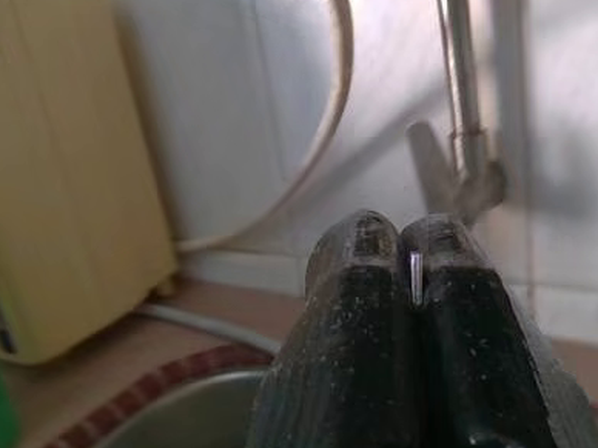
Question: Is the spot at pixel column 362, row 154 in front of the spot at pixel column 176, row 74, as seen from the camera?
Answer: Yes.

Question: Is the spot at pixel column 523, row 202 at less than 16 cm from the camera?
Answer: No.

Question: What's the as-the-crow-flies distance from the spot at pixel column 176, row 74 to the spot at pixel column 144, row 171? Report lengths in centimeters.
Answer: 8.4

